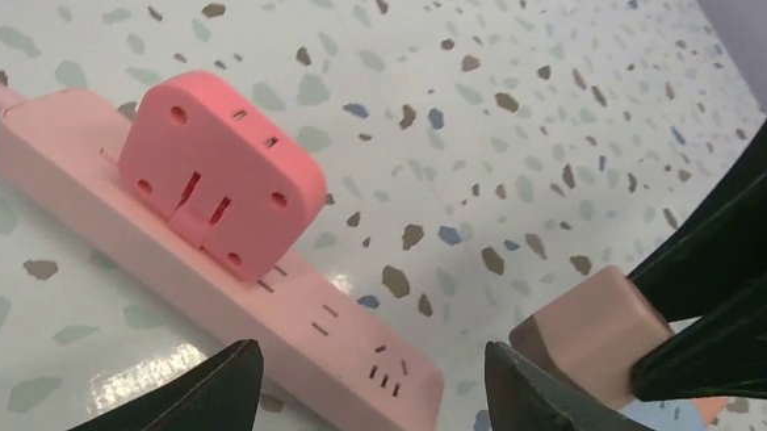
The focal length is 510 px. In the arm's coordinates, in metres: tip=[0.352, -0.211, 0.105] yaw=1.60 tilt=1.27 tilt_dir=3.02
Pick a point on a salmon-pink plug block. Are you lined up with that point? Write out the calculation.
Salmon-pink plug block: at (591, 334)
Spot straight below the gripper: (303, 387)
Offset right in the picture ≈ 0.066 m
Offset up in the picture ≈ 0.008 m
Picture right, in the arm's axes = (cos(yaw), sin(yaw)) = (cos(1.60), sin(1.60)) = (-0.029, 1.000)
Picture up, in the arm's axes = (-sin(yaw), cos(yaw)) = (-1.000, -0.029)
Move = offset right * picture right + offset up * picture up = 0.066 * (-0.029, 1.000) + 0.008 * (-1.000, -0.029) = (-0.010, 0.066) m
Goal = tip + move = (0.352, -0.211) + (-0.010, 0.066) = (0.342, -0.145) m
Length of the move = sqrt((-0.010)^2 + 0.066^2) = 0.067 m
Lined up (within 0.02 m)? 0.067 >= 0.02, so no
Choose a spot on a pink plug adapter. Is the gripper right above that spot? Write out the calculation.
Pink plug adapter: at (209, 196)
Spot straight below the gripper: (303, 387)
Offset right in the picture ≈ -0.048 m
Offset up in the picture ≈ 0.054 m
Picture right, in the arm's axes = (cos(yaw), sin(yaw)) = (cos(1.60), sin(1.60)) = (-0.029, 1.000)
Picture up, in the arm's axes = (-sin(yaw), cos(yaw)) = (-1.000, -0.029)
Move = offset right * picture right + offset up * picture up = -0.048 * (-0.029, 1.000) + 0.054 * (-1.000, -0.029) = (-0.053, -0.050) m
Goal = tip + move = (0.352, -0.211) + (-0.053, -0.050) = (0.299, -0.261) m
Length of the move = sqrt((-0.053)^2 + (-0.050)^2) = 0.073 m
Lined up (within 0.02 m)? 0.073 >= 0.02, so no
